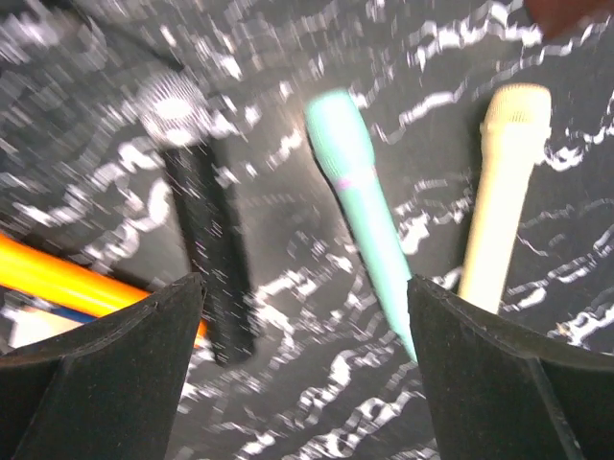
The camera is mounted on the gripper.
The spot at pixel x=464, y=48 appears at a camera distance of 12in.
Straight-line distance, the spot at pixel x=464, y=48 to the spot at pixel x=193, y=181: 10in.
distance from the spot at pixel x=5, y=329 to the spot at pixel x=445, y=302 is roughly 16in
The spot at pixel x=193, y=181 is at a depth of 13in.
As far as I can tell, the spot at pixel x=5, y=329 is 13in from the camera.
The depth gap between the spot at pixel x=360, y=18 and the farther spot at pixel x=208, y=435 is 2in.
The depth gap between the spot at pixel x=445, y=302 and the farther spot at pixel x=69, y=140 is 8in.
